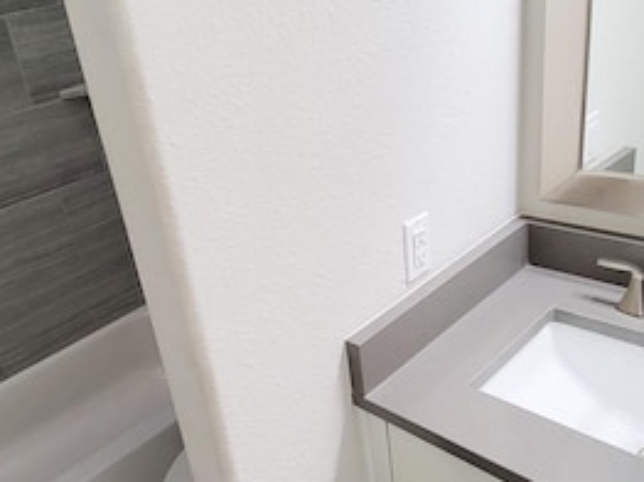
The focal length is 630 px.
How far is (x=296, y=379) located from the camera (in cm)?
90

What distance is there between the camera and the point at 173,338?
768 millimetres

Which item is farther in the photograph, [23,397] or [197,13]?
[23,397]

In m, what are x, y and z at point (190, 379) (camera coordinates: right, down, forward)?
(-0.17, 0.18, 0.79)

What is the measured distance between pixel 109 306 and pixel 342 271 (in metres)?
1.47

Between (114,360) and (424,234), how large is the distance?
4.93 ft

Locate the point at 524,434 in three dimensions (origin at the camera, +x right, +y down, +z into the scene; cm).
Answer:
(27, 26, 90)

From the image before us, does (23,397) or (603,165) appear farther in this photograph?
(23,397)

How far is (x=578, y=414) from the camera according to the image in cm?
110

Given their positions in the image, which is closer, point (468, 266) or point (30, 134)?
point (468, 266)

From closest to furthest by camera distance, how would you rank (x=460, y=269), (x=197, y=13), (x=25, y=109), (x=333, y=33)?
1. (x=197, y=13)
2. (x=333, y=33)
3. (x=460, y=269)
4. (x=25, y=109)

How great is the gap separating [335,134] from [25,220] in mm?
1364

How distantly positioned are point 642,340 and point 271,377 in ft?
2.07

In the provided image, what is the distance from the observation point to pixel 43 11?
69.7 inches

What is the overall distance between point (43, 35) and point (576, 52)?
1.42 metres

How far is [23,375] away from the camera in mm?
1935

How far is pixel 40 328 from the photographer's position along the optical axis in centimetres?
196

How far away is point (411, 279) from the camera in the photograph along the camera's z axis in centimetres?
106

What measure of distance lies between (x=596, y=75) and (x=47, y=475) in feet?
6.07

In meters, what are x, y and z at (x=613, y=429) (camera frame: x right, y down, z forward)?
(0.46, 0.31, 1.09)

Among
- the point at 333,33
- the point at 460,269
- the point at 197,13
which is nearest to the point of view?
the point at 197,13

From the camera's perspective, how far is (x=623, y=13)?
4.07 feet

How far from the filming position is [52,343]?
2009mm
